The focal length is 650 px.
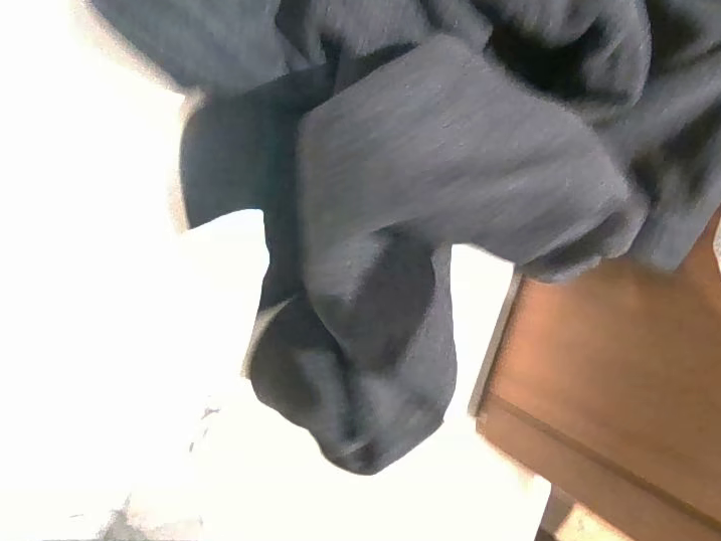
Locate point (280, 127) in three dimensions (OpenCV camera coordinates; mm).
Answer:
(-23, -42, 196)

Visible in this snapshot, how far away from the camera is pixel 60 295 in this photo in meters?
0.223

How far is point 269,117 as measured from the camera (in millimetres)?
196

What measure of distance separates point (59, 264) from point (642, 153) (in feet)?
0.604

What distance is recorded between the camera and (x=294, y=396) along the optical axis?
24.1 centimetres

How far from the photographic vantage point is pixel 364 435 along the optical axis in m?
0.233

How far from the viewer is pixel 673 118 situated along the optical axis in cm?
16.6

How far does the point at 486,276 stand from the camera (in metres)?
0.283

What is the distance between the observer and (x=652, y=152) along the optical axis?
177 mm

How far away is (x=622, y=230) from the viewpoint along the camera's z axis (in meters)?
0.180

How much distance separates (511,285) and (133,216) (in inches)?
6.14

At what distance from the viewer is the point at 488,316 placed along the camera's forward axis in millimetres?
283

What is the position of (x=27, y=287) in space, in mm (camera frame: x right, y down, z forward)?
(-104, 5, 218)

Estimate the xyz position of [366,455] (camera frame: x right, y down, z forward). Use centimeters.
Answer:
(0.3, 6.6, 23.5)
